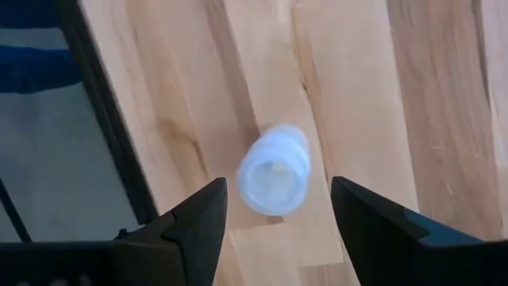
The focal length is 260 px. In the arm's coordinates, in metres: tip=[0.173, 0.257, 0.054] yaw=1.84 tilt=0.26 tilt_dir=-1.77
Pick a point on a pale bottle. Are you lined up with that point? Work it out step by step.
Pale bottle: pixel (273, 168)
Going straight down, the gripper lands at: (291, 170)
Gap right in the image: about -0.009 m
Gap up in the image: about 0.000 m
Image right, in the arm's axes = (cos(yaw), sin(yaw)) = (cos(1.84), sin(1.84)) = (-0.266, 0.964)
Image up, in the arm's axes = (-sin(yaw), cos(yaw)) = (-0.964, -0.266)
Move = gap right * image right + gap up * image up = -0.009 * (-0.266, 0.964) + 0.000 * (-0.964, -0.266) = (0.002, -0.009) m
New position = tip + move = (0.173, 0.257) + (0.002, -0.009) = (0.175, 0.248) m
Length of the move = sqrt(0.002^2 + (-0.009)^2) = 0.009 m
Lined up (within 0.02 m)? 0.009 < 0.02, so yes
